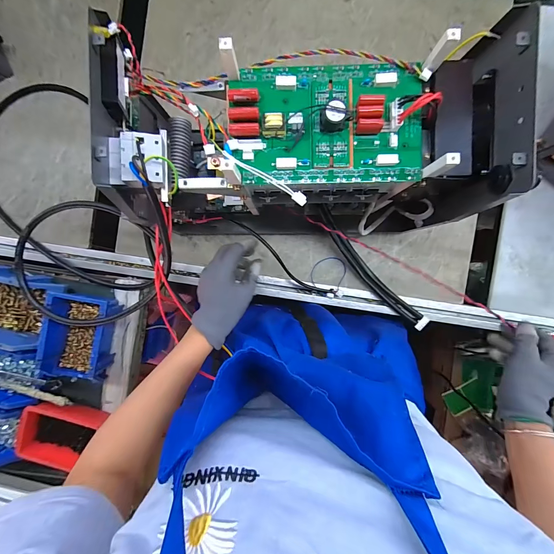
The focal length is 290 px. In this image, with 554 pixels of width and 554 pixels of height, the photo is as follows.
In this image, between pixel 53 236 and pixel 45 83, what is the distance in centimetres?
30.7

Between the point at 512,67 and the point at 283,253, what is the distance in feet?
1.33

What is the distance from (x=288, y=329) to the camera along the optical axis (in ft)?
1.50

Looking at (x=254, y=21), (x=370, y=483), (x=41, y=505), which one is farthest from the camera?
(x=254, y=21)

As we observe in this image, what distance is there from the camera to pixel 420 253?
0.58 m

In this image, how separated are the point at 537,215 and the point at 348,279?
0.39 meters

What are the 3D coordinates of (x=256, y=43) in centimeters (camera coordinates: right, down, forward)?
(-4.0, -45.7, 57.0)

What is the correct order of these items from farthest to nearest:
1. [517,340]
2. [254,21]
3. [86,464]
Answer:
1. [254,21]
2. [517,340]
3. [86,464]

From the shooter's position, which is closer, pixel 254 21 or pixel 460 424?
pixel 254 21

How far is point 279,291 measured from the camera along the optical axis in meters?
0.59

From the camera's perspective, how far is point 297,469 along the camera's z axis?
20.0cm

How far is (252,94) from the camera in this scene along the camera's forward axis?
1.051ft

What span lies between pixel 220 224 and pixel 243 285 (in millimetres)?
196

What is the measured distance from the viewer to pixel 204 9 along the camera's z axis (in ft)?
1.87

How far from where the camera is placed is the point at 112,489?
31.2 centimetres

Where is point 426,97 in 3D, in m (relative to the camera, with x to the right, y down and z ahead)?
(0.147, -0.177, 0.287)

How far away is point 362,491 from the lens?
0.587ft

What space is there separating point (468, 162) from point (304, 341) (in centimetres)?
29.4

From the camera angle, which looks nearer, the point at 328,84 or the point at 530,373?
the point at 328,84

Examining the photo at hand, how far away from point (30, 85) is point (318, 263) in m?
0.67

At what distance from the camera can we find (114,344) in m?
0.57

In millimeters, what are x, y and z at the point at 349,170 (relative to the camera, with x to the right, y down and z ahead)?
(82, -121, 331)

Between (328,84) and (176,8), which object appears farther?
(176,8)
